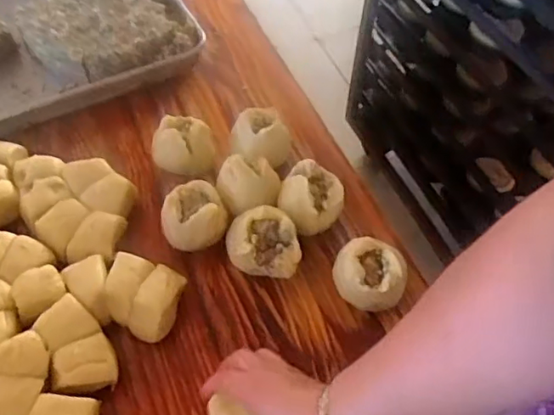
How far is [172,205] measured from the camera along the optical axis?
24.29 inches

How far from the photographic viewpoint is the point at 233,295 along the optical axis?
623 mm

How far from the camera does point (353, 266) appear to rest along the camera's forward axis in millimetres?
584

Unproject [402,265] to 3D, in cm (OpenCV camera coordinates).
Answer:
(12.3, 5.7, 57.9)

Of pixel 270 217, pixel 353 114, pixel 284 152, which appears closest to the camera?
pixel 270 217

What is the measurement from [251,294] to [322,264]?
0.088 meters

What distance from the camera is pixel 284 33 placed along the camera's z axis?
7.342 feet

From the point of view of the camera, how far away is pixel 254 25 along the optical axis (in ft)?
2.958

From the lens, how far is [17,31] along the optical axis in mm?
814

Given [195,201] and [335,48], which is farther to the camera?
[335,48]

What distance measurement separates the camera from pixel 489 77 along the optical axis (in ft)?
4.045

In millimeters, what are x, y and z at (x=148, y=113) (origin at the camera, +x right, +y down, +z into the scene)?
(-181, -133, 786)

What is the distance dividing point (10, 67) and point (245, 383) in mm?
621

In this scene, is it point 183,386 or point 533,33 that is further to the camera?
point 533,33

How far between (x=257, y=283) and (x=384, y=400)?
235 millimetres

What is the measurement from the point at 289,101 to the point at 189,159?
19.1 centimetres

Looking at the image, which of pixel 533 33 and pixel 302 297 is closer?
pixel 302 297

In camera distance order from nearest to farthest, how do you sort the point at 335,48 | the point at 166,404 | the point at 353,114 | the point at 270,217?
the point at 166,404 < the point at 270,217 < the point at 353,114 < the point at 335,48

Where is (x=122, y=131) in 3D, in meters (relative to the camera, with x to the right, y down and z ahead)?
(-0.212, -0.104, 0.766)

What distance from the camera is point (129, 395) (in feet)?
1.814

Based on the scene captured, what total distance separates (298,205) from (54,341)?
11.46 inches

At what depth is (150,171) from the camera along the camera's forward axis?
0.717 metres

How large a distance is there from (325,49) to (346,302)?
5.864ft
